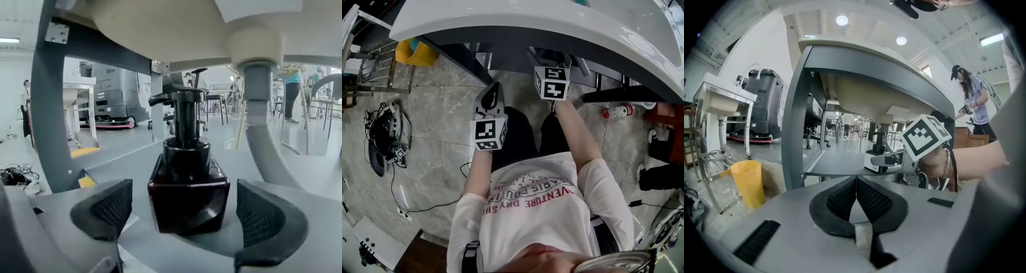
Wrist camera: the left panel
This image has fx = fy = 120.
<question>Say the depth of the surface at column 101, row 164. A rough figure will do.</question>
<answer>26 centimetres</answer>
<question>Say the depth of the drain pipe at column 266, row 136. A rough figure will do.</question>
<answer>12 centimetres</answer>
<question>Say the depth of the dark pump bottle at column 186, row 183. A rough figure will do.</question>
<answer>9 centimetres</answer>
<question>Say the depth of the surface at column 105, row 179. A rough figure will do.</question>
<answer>20 centimetres</answer>
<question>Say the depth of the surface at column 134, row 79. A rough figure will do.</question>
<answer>139 centimetres</answer>
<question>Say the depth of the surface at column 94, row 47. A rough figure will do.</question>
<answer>20 centimetres</answer>
